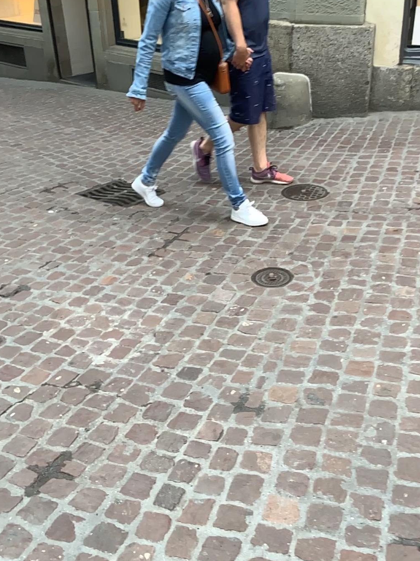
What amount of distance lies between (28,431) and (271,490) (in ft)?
2.80

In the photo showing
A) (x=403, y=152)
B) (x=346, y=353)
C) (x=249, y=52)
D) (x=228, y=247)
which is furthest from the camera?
(x=403, y=152)

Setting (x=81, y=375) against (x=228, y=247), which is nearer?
(x=81, y=375)

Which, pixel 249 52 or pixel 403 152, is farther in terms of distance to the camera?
pixel 403 152

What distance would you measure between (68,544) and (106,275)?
166cm

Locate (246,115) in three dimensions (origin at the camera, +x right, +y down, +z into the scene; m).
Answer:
(0.23, -1.02, 4.11)

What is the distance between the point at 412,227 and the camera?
138 inches

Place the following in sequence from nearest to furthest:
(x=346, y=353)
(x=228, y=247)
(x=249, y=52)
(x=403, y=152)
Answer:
(x=346, y=353) < (x=228, y=247) < (x=249, y=52) < (x=403, y=152)

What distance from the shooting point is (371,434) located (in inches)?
83.5

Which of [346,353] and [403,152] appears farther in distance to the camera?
[403,152]

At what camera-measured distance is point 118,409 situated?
2355 mm

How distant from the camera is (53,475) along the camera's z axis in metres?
2.07

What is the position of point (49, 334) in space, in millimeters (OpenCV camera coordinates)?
(-671, 226, 2840)

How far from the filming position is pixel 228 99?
404 cm

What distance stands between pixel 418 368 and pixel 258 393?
1.93 feet

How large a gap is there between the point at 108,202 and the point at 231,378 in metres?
2.13

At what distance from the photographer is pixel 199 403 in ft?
7.73

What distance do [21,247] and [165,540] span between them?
2294 millimetres

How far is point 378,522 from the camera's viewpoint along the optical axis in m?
1.81

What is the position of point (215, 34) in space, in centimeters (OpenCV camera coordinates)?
(3, -138, 370)

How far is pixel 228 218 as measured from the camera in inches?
153

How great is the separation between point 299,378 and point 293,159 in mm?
2616

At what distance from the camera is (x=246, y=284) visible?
312 centimetres
